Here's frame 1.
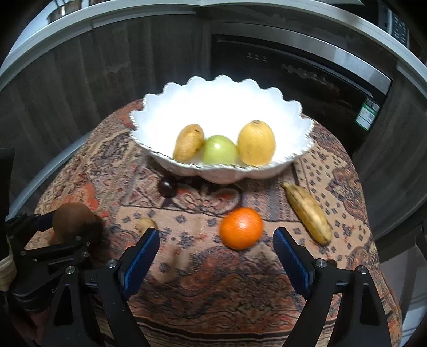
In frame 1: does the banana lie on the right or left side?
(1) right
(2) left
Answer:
(1) right
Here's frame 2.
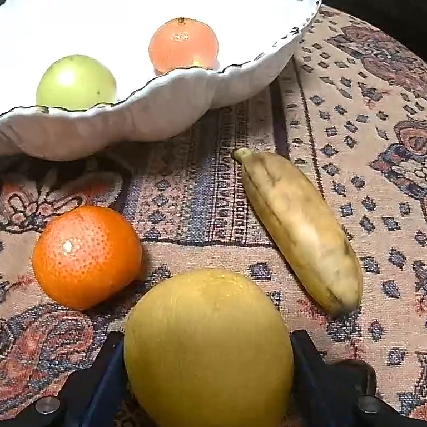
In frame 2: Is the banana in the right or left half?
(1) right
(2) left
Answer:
(1) right
